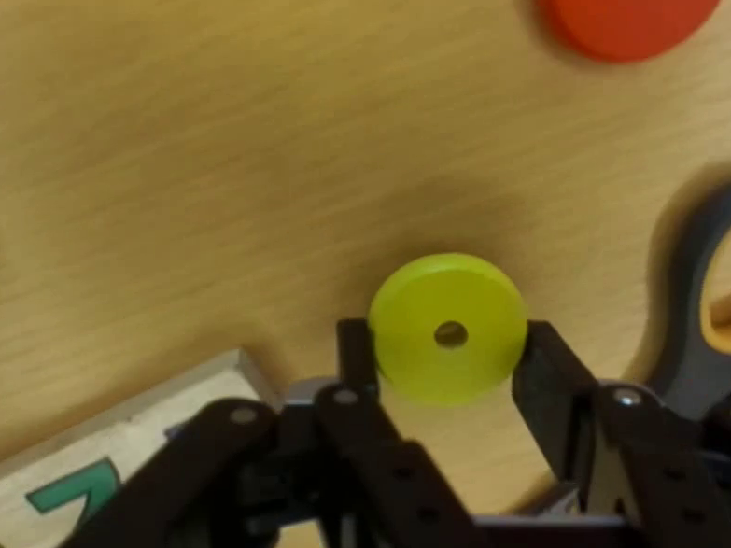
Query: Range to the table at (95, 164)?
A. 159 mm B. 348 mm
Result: A
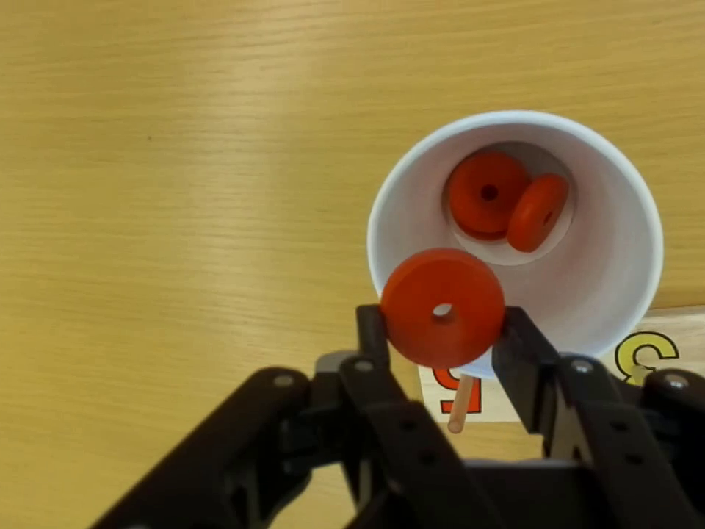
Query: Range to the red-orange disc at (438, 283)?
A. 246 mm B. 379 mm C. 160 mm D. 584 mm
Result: C
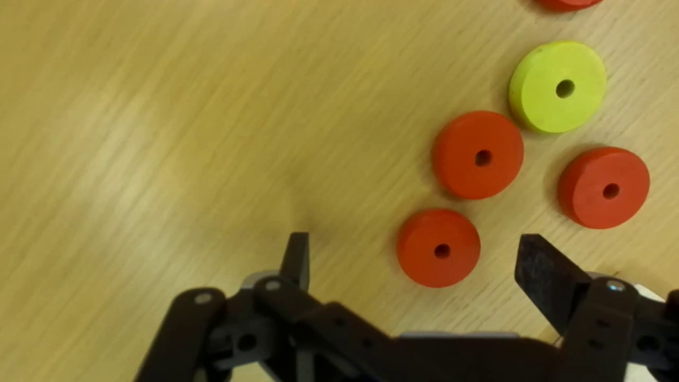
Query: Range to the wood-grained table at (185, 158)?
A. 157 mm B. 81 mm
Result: A
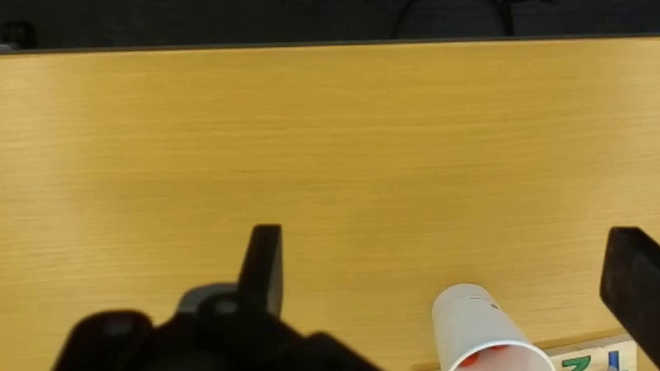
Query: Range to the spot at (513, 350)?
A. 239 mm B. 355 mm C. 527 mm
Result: C
